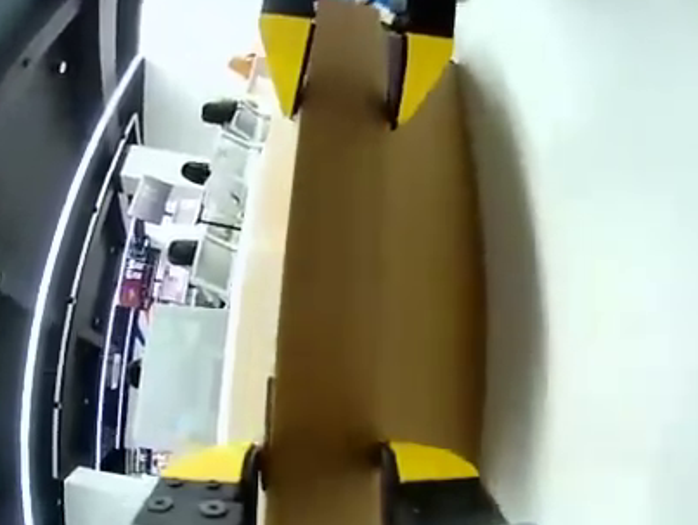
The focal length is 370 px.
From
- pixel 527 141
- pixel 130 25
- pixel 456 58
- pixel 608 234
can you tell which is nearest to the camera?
pixel 608 234

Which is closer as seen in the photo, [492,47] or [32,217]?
[492,47]

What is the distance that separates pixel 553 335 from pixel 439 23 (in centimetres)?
13.9

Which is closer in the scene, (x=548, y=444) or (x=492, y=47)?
(x=548, y=444)

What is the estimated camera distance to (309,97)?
0.148 meters

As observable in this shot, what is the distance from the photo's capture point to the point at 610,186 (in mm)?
119

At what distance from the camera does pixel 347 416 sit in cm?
12.1

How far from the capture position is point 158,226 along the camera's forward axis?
3254 mm

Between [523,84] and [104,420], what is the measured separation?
587.9 cm

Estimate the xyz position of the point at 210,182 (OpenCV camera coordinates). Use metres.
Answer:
(-1.202, -0.717, 3.001)

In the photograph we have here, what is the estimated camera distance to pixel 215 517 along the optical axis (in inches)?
2.54

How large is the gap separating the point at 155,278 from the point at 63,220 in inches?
61.64

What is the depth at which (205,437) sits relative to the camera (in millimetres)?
916

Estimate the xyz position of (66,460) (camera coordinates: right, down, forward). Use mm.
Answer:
(-3715, 2608, 3237)

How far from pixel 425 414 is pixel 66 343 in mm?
5081

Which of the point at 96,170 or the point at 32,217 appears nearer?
the point at 32,217

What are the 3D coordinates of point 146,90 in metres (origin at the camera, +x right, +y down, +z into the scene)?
(-3.073, -2.766, 4.628)

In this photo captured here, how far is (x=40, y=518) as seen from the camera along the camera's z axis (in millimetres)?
2277

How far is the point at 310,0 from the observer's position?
0.118m

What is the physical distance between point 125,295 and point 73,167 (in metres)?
1.944

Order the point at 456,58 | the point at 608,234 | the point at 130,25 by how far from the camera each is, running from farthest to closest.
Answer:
the point at 130,25, the point at 456,58, the point at 608,234

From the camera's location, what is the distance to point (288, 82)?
0.143m

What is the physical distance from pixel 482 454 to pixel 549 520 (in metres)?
0.050
